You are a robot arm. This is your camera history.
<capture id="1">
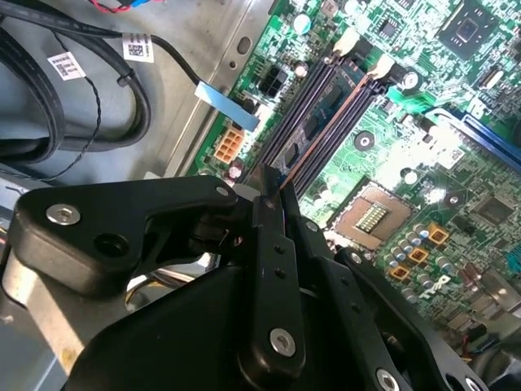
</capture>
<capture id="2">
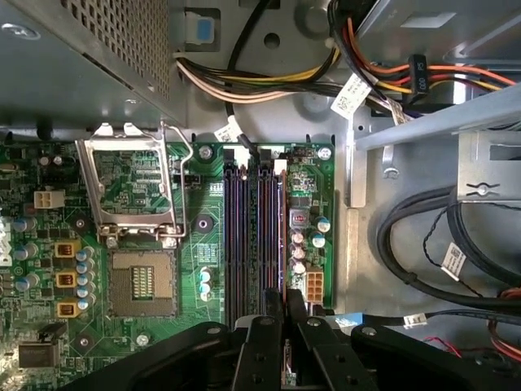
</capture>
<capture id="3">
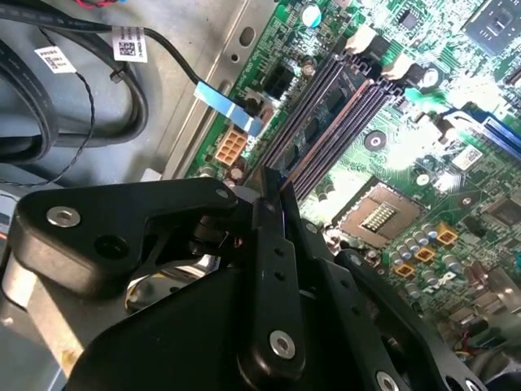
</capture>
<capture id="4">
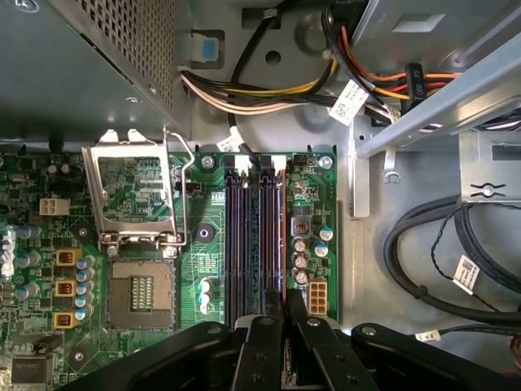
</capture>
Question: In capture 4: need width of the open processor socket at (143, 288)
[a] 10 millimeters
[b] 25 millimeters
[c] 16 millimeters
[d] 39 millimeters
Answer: [d]

